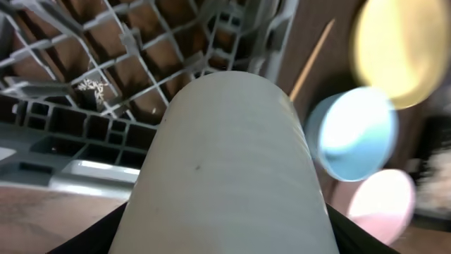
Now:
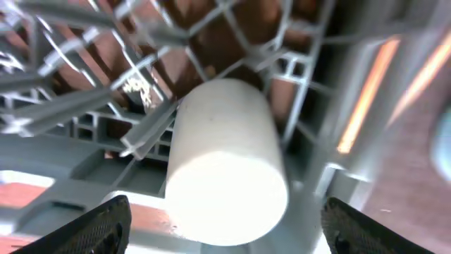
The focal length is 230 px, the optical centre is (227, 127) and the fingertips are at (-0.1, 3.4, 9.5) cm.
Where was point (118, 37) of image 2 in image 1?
[83, 43]
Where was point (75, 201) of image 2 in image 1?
[42, 163]
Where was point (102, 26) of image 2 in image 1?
[72, 33]
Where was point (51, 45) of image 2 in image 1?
[22, 43]
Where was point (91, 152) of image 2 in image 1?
[45, 137]
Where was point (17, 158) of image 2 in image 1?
out of view
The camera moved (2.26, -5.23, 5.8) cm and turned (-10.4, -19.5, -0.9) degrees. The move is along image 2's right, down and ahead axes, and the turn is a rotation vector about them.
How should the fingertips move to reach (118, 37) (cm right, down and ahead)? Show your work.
In image 1: (83, 43)
Lens distortion: small
Corrected for the turn = (83, 43) rotated by (10.4, 19.5, 0.9) degrees = (170, 6)
Parallax in x = 170 - 118 = 52 px
Pixels from centre = 170 - 227 = -57 px
Depth = (focal length * move right - pixels from centre * move ahead) / parallax = (230 * 2.26 - (-57) * 5.8) / 52 = (519.8 - (-330.6)) / 52 = 850.4 / 52 = 16.4 cm
Right of the camera = (x - centre x) * depth / focal length = (118 - 227) * 16.4 / 230 = -7.8 cm
Down from the camera = (y - centre y) * depth / focal length = (37 - 127) * 16.4 / 230 = -6.4 cm
From the fingertips = (right, down, depth) - fingertips = (-7.8, -6.4, 16.4) - (-0.1, 3.4, 9.5) = (-7.7, -9.8, 6.9) cm
Is that point where the fingertips would close? no
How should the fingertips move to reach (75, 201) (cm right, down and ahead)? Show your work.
In image 1: (42, 163)
Lens distortion: small
Corrected for the turn = (42, 163) rotated by (10.4, 19.5, 0.9) degrees = (147, 116)
Parallax in y = 116 - 201 = -85 px
Pixels from centre = 116 - 127 = -11 px
Depth = (focal length * move down - pixels from centre * move ahead) / parallax = (230 * (-5.23) - (-11) * 5.8) / (-85) = (-1202.9 - (-63.8)) / (-85) = -1139.1 / (-85) = 13.4 cm
Right of the camera ~ -9.0 cm
Down from the camera ~ 4.4 cm
From the fingertips = (right, down, depth) - fingertips = (-9.0, 4.4, 13.4) - (-0.1, 3.4, 9.5) = (-8.9, 1.0, 3.9) cm
Is that point where the fingertips would close? no
